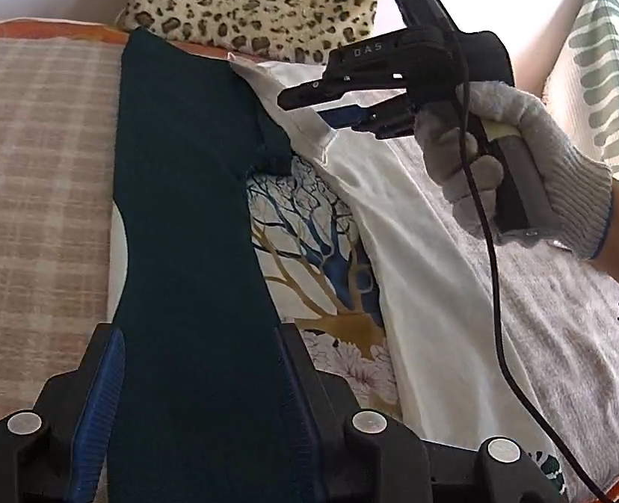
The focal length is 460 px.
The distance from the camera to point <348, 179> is 39.9 cm.
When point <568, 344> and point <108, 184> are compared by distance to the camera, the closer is point <108, 184>.
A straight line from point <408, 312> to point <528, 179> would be 12.0 cm long.
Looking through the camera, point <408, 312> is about 30.2 cm away.
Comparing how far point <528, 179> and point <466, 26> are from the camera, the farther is point <466, 26>.
